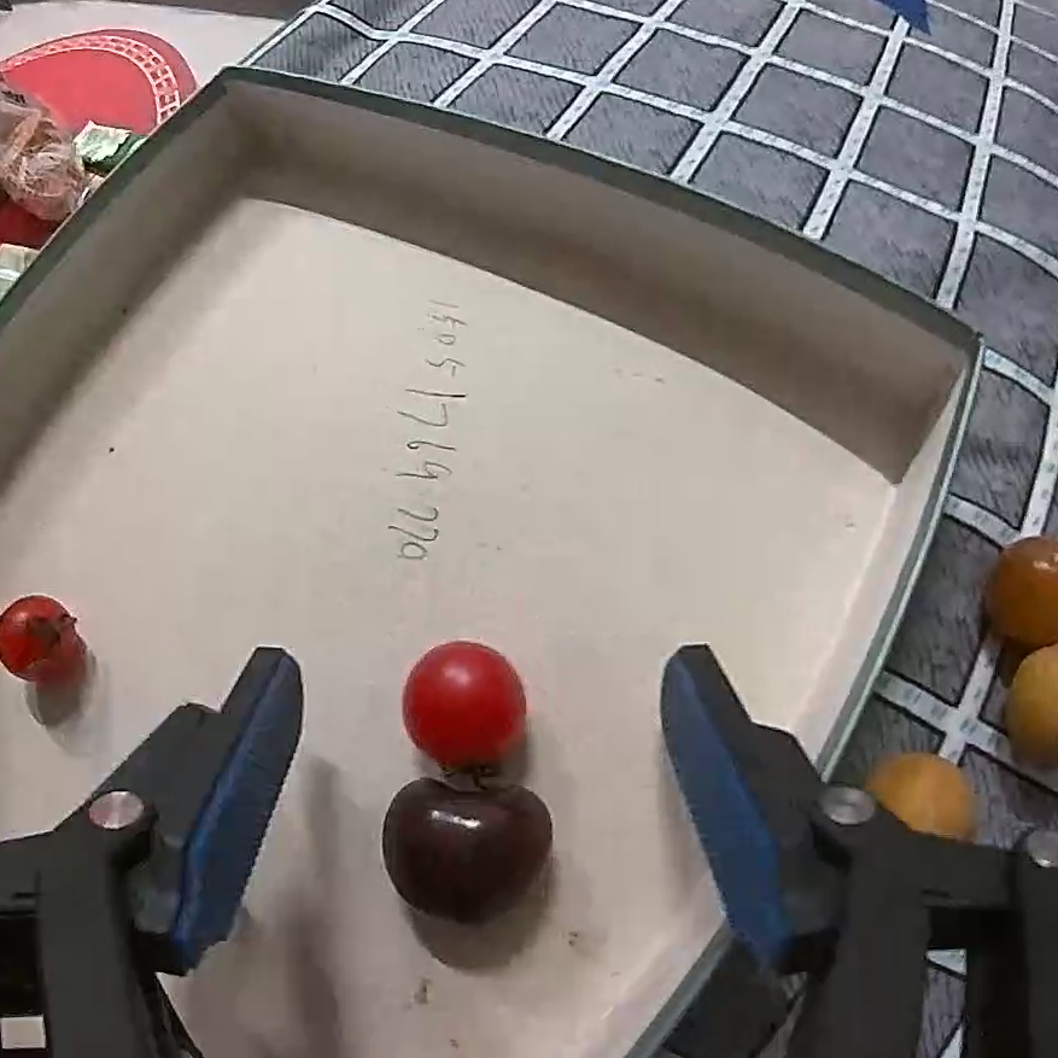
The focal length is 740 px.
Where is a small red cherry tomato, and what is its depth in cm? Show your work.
Location: (460, 695)
Opposite edges: (403, 705), (525, 705)
Span in pixels = 525 − 403 = 122 px
Physical span ≈ 2.1 cm
Depth = focal length × physical span / span in pixels = 740 × 2.1 / 122 = 12.7 cm
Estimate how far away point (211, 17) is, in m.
1.285
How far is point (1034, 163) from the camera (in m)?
0.170
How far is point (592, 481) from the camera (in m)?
0.152
